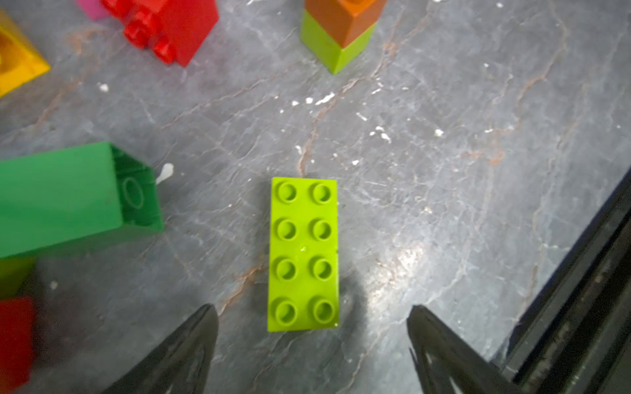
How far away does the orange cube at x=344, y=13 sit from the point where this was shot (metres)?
~0.106 m.
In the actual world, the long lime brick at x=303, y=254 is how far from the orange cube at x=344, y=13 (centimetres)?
~10.9 cm.
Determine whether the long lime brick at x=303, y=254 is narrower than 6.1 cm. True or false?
True.
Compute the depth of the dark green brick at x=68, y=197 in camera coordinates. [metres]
~0.078 m.
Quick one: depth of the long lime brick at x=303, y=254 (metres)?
~0.101 m.
